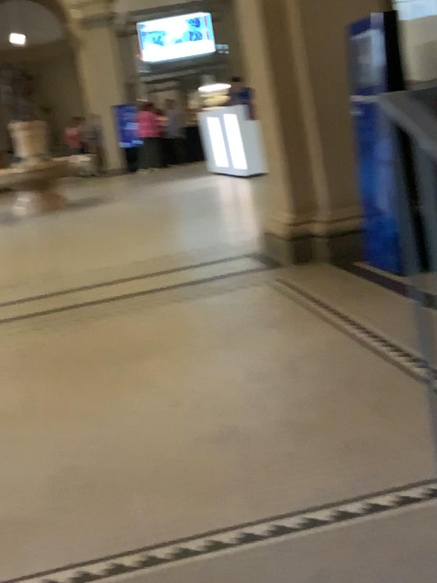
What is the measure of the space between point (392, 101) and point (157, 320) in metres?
3.33

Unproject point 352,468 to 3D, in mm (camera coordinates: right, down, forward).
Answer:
(363, 477, 2408)

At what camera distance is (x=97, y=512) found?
2.38m

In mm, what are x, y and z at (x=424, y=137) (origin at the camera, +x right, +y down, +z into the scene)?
(278, -208, 1154)

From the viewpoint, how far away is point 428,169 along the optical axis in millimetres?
1186

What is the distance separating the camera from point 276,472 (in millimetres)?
2459

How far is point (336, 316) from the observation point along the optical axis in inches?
159

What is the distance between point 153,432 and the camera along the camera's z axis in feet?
9.60

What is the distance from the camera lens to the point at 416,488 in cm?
218

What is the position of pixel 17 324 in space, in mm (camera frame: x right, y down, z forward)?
(-1170, 195, 4960)

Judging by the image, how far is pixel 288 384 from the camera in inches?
126

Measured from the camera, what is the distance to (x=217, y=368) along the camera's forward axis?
3522 mm

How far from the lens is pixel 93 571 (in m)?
2.08
